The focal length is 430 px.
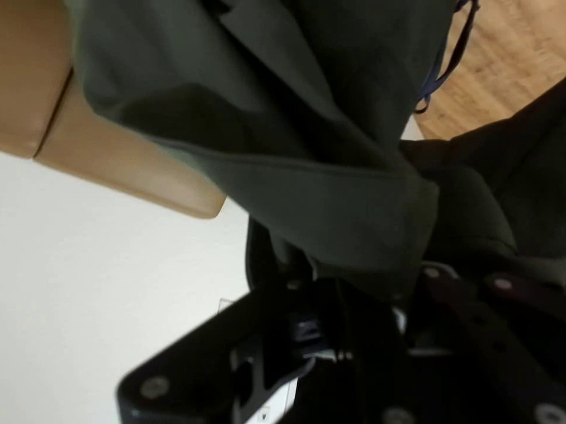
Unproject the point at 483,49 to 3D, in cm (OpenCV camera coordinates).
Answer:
(84.6, -68.5, 180.6)

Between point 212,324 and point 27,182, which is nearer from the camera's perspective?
point 212,324

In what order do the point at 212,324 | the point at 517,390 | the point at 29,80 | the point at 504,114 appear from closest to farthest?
the point at 517,390 → the point at 212,324 → the point at 29,80 → the point at 504,114

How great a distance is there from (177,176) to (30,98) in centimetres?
45.1

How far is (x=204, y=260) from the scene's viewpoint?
62.58 inches

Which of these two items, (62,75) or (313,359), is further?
(62,75)

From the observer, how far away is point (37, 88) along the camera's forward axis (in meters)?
1.16

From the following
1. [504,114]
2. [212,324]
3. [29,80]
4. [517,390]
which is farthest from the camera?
[504,114]

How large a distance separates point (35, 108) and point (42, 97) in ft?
0.12

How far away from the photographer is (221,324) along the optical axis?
0.337 ft

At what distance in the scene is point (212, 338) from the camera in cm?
9.8

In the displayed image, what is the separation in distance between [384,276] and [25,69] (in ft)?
4.20

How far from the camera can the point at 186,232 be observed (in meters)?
1.54

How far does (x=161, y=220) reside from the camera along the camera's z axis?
1.49 m

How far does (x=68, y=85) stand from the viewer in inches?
47.02

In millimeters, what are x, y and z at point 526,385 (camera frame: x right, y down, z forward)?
(42, 30, 74)

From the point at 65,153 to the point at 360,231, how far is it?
1338 mm

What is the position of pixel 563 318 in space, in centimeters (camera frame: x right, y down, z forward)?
(6.8, 2.6, 10.4)

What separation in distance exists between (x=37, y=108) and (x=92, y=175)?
0.788 feet

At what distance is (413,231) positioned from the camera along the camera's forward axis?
118mm

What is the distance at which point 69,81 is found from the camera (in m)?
1.19

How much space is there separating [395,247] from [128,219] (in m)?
1.41

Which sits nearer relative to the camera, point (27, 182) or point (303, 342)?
point (303, 342)
